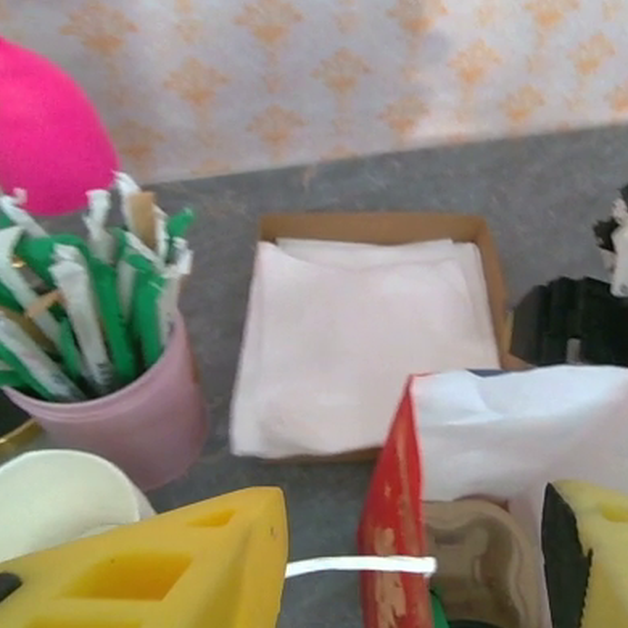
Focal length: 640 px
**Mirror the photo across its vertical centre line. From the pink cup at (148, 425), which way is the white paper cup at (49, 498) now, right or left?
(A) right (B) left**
A

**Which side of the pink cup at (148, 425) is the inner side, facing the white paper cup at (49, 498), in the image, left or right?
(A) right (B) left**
B

